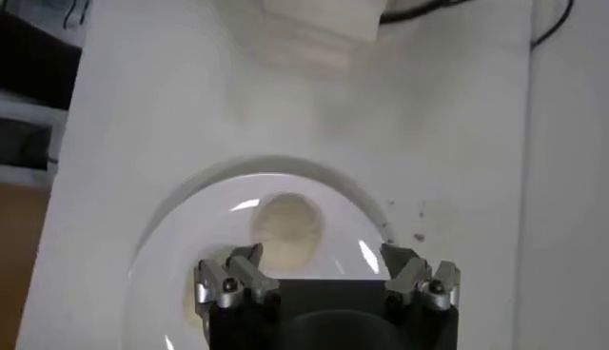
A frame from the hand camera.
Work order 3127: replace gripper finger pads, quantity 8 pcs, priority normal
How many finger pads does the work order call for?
8 pcs

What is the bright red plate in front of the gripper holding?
The plate is white rather than red, and it holds a pale, round item.

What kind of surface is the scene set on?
It is set on a plain white, flat surface like a tabletop.

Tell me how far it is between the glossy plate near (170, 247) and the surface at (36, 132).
Somewhere around 73.9 centimeters.

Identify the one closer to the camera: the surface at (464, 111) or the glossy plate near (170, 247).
The closer one is the glossy plate near (170, 247).

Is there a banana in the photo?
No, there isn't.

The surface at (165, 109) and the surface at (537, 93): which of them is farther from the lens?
It would be the surface at (537, 93).

